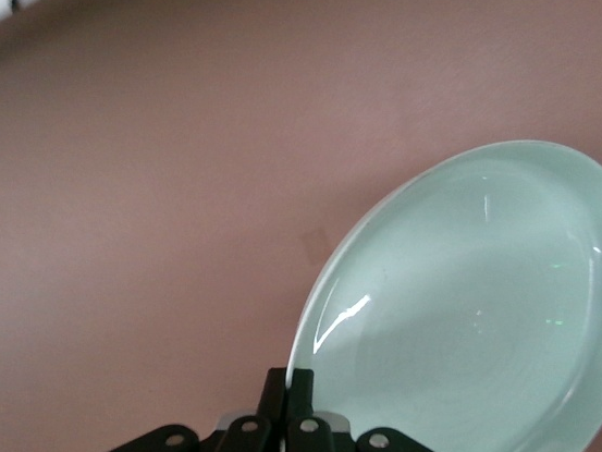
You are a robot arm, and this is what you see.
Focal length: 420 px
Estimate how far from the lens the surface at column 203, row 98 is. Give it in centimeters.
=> About 36.3 centimeters
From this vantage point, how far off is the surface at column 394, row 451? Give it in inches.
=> About 4.0 inches
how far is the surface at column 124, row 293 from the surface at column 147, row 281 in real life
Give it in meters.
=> About 0.033 meters
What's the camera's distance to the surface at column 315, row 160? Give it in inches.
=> About 13.5 inches
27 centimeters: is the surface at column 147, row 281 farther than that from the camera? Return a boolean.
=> True
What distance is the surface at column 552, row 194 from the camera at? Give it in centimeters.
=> About 17.6 centimeters
